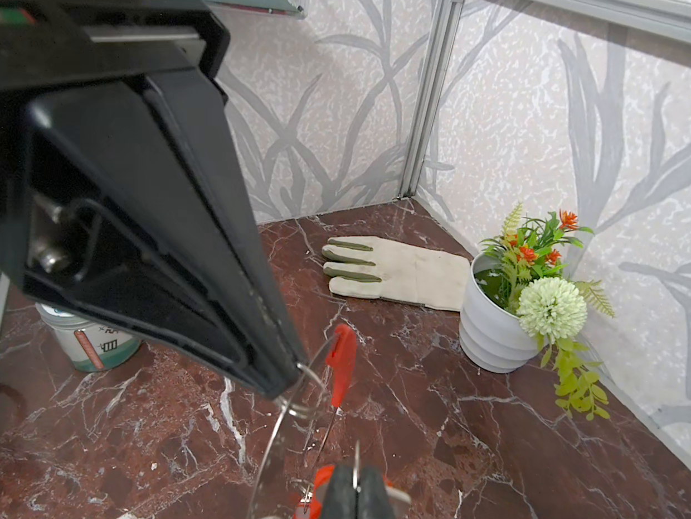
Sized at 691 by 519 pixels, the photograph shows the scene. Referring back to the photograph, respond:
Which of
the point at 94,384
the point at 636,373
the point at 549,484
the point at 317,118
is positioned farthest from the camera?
the point at 317,118

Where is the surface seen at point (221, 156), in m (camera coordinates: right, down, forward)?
(-0.032, -0.025, 0.100)

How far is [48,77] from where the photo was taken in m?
0.07

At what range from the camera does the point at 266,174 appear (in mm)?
733

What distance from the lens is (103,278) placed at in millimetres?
110

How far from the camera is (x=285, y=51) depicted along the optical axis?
0.62 meters

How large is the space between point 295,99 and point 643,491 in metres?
0.71

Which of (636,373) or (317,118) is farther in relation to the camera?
(317,118)

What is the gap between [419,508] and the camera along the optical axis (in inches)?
14.76

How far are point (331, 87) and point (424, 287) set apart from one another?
37.6 centimetres

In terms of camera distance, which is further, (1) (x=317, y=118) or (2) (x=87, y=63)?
(1) (x=317, y=118)

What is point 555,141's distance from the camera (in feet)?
1.86

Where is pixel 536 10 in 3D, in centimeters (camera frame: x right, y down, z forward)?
(28.2, -34.4, 55.8)

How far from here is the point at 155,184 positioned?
0.274ft

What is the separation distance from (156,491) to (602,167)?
0.65 meters

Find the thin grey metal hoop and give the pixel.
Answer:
(280,427)

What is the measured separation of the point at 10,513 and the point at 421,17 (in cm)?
83.4

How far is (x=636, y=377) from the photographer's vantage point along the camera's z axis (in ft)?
1.70
